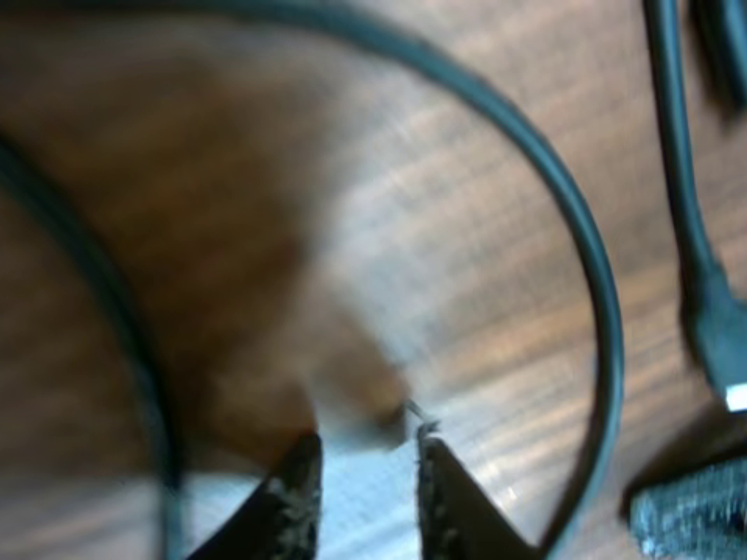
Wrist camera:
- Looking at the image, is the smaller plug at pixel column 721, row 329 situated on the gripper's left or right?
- I'd say right.
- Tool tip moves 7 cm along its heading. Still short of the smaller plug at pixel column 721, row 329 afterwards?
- No.
